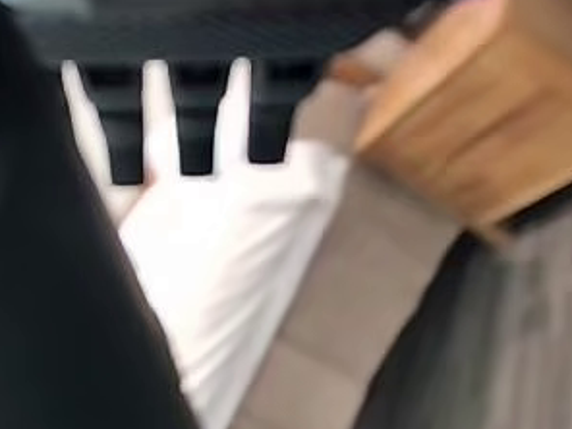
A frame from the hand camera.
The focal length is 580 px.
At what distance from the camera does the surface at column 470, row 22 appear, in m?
Somewhere near 1.197 meters.
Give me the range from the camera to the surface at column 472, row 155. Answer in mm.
Its depth is about 1298 millimeters.
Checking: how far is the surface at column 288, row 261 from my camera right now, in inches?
Estimated at 44.3 inches.
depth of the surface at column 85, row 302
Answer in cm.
I'd say 7.6 centimeters.
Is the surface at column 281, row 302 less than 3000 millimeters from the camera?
yes
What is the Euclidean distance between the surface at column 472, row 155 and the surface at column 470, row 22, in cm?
Around 27.5 centimeters, point to point.
